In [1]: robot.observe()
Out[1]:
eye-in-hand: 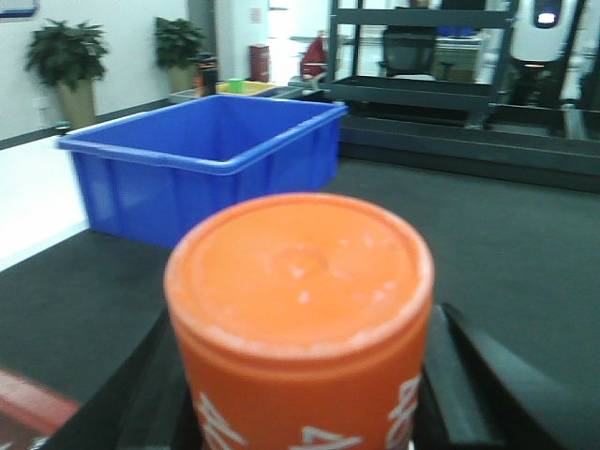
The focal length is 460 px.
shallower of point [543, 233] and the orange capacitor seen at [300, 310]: the orange capacitor seen at [300, 310]
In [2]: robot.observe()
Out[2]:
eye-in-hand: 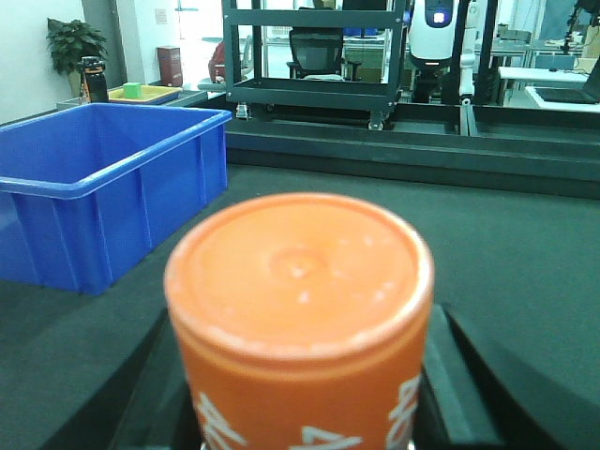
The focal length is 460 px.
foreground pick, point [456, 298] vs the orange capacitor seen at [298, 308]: the orange capacitor seen at [298, 308]
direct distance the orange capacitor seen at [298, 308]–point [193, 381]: 24 mm
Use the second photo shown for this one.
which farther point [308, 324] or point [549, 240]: point [549, 240]
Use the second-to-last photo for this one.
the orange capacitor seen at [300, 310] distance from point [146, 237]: 728 mm
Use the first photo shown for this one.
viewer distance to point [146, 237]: 763 mm
